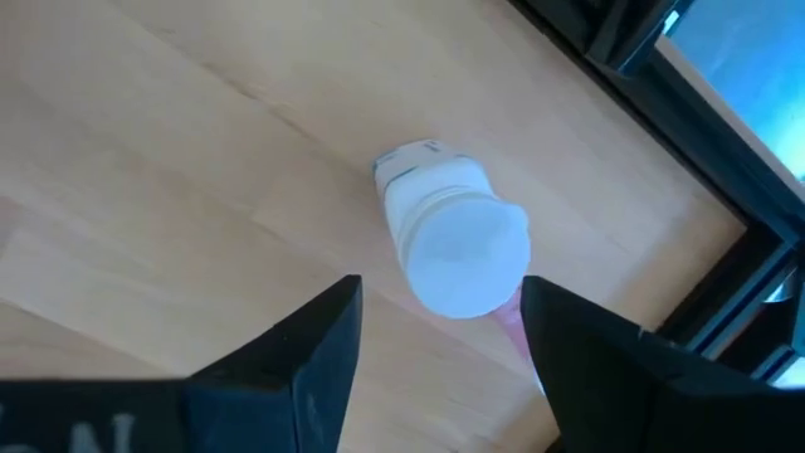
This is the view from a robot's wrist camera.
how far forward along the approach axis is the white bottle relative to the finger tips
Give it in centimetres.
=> Around 1.5 cm to go.
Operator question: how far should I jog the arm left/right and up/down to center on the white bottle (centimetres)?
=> About 0.7 cm to the right and 1.2 cm up.
